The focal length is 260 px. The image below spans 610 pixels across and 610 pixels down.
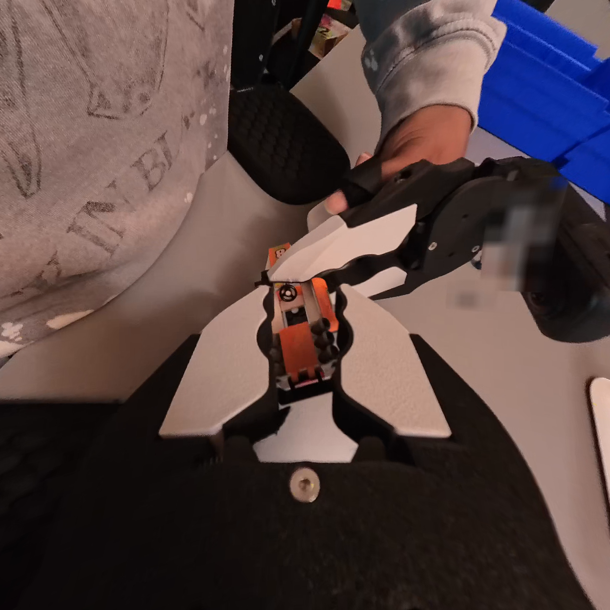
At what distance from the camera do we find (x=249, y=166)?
0.287 m

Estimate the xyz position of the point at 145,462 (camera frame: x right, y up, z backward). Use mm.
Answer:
(-35, -35, -56)

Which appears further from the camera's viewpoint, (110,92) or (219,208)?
(219,208)

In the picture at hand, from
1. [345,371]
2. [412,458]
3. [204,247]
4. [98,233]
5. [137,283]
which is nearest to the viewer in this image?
[412,458]

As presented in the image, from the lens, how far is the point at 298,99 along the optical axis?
33.7cm

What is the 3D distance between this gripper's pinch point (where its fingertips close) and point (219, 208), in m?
0.179

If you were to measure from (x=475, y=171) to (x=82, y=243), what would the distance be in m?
0.246

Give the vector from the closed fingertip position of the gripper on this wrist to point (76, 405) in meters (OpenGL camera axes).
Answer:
(-0.153, -0.076, -0.027)

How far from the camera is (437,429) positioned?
0.207ft

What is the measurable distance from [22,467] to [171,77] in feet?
0.834

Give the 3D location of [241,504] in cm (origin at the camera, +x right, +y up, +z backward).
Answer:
(-1.1, -3.6, -4.7)

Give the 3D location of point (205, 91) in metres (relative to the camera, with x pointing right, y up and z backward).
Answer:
(-0.079, 0.168, -0.202)

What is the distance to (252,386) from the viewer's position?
0.242ft

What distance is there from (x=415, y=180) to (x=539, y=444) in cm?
29.7

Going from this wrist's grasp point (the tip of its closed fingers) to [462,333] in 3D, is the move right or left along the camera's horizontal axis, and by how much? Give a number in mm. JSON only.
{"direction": "right", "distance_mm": 174}

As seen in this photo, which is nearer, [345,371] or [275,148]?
[345,371]

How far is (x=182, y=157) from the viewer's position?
21.1cm

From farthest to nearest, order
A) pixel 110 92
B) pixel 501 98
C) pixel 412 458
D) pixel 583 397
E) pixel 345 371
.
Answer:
1. pixel 501 98
2. pixel 583 397
3. pixel 110 92
4. pixel 345 371
5. pixel 412 458

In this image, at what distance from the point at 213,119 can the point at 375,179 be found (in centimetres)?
17.7

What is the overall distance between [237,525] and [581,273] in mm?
153

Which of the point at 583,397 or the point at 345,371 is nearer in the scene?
the point at 345,371

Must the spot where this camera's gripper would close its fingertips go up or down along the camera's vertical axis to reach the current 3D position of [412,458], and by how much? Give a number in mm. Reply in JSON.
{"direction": "down", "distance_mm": 43}

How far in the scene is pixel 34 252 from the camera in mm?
147

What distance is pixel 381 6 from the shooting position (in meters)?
0.196

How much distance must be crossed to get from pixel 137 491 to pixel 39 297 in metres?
0.193

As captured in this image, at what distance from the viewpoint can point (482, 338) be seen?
11.32 inches

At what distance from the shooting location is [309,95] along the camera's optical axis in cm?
37.6
